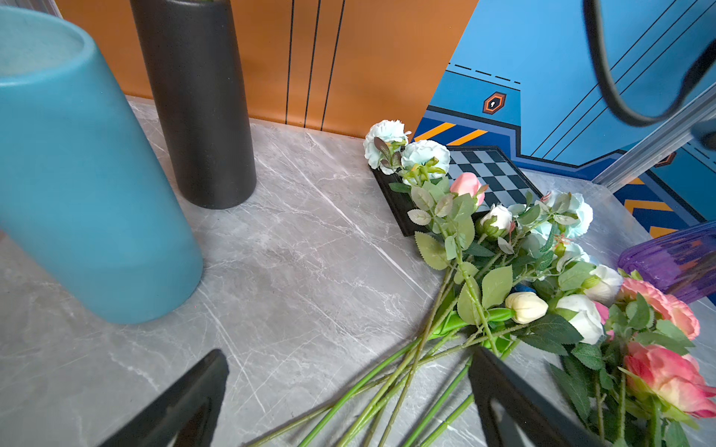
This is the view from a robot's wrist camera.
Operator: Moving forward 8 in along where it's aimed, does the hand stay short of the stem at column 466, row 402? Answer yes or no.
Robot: No.
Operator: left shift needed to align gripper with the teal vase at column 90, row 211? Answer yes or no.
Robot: Yes.
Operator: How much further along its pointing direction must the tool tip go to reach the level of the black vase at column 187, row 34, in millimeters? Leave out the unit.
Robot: 171
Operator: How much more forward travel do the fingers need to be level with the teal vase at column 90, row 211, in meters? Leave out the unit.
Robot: 0.067
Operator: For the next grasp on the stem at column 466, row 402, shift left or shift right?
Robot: right
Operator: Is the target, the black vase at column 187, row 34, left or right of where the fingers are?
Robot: left
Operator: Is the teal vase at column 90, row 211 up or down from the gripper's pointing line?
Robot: up
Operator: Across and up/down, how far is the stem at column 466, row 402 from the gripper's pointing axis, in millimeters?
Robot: right by 122, down by 192
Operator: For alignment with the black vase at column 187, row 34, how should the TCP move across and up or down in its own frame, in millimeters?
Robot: left by 126, up by 120
